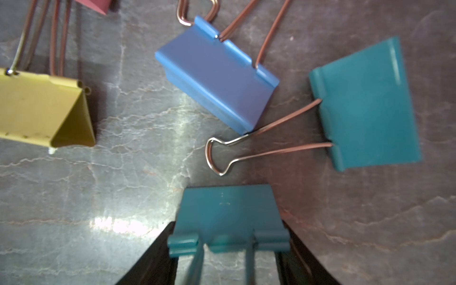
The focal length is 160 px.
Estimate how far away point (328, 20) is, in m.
0.087
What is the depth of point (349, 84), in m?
0.074
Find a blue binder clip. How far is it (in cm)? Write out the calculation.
Pixel: (209, 68)
Edge pixels: (157, 51), (264, 66)
Span in pixels = sqrt((264 - 157)^2 + (66 - 51)^2) = 108 px
True span ≈ 5.0 cm
Distance = focal length * true span / span in pixels = 160 * 5.0 / 108 = 7.4 cm
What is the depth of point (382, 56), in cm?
6.7
